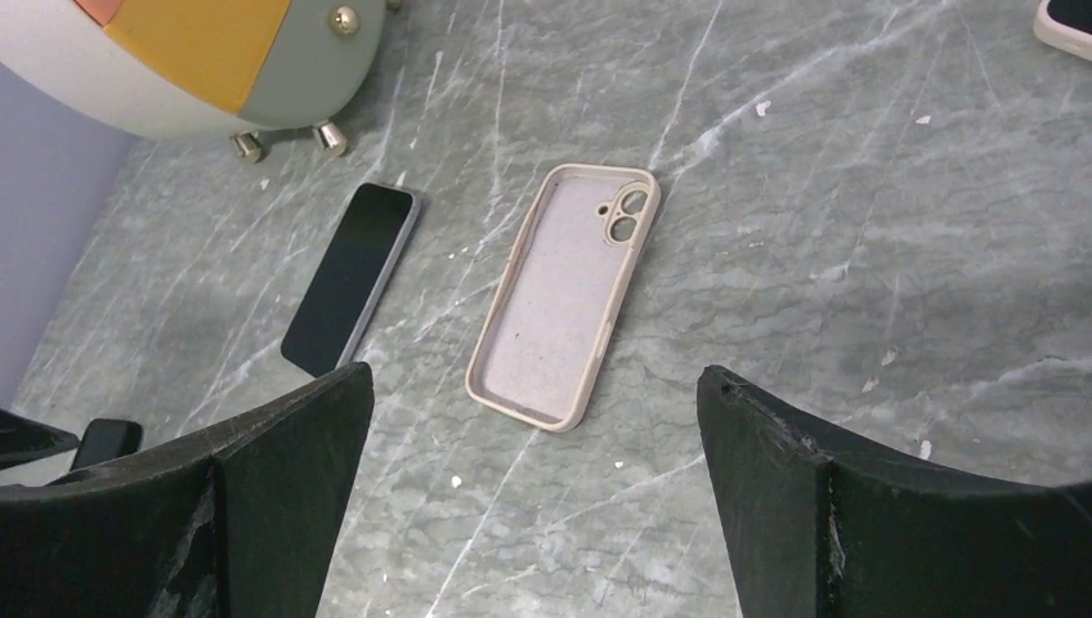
1. Roughly how long would you say the beige case seen at [540, 348] is? [centimetres] Roughly is fine. Just the number.
15
2. Which is farther away in this picture, the beige case seen at [540, 348] or the phone seen at [370, 241]?
phone
